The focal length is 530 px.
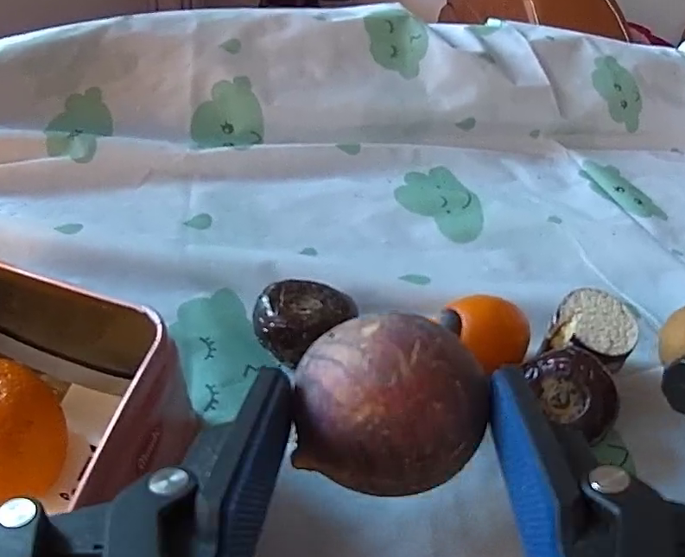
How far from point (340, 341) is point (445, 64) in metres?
0.26

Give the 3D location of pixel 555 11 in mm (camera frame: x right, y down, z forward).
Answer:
(497, -631, 1061)

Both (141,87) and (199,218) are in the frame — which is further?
(141,87)

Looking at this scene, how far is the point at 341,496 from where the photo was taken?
14.9 cm

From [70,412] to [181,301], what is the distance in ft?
0.21

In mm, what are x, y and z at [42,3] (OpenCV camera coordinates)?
(-948, -817, 1276)

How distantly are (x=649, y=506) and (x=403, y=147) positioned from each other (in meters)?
0.26

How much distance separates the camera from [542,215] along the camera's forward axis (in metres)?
0.26

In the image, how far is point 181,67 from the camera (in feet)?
0.97

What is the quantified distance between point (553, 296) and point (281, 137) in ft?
0.58

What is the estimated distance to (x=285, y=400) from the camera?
11.3 cm

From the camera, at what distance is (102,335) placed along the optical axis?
5.99 inches

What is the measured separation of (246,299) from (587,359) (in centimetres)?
12.9

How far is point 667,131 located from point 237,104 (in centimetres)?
32.7

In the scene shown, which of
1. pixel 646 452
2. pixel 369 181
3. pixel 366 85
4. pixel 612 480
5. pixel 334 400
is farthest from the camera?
pixel 366 85

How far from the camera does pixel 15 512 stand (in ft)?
0.22

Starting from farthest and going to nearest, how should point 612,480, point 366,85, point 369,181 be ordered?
point 366,85 > point 369,181 > point 612,480

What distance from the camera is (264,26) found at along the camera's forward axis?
1.016ft

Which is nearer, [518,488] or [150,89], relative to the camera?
[518,488]

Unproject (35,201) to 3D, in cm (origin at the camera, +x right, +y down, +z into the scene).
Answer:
(-15.9, -3.7, 23.8)

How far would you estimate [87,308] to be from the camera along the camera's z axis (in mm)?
144

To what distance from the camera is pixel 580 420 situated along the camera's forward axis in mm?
148
